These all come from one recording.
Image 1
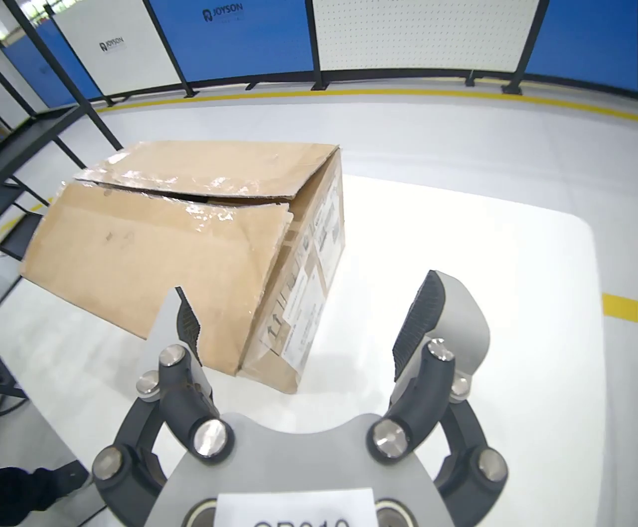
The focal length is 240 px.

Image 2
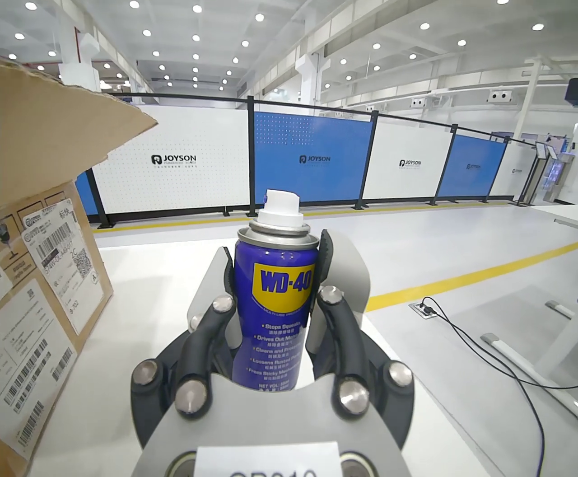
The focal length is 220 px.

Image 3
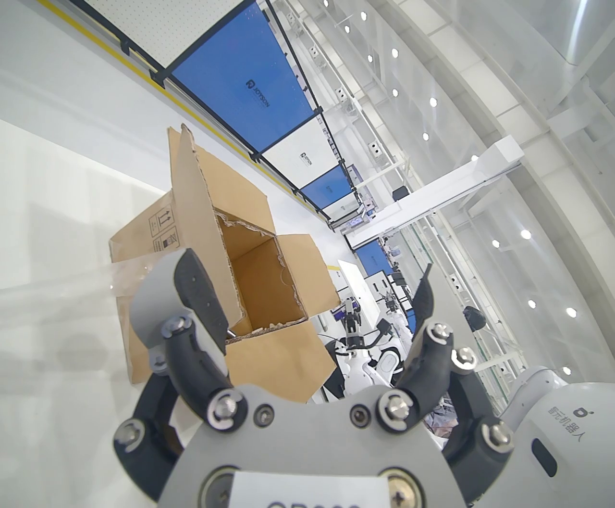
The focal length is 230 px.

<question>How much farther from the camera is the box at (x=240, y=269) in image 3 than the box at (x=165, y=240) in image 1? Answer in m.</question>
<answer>0.362 m</answer>
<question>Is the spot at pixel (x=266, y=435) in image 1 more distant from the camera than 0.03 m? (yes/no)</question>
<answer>yes</answer>
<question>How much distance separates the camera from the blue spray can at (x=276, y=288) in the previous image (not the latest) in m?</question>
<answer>about 0.097 m</answer>
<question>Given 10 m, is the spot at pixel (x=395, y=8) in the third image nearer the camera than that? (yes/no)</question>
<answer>yes</answer>
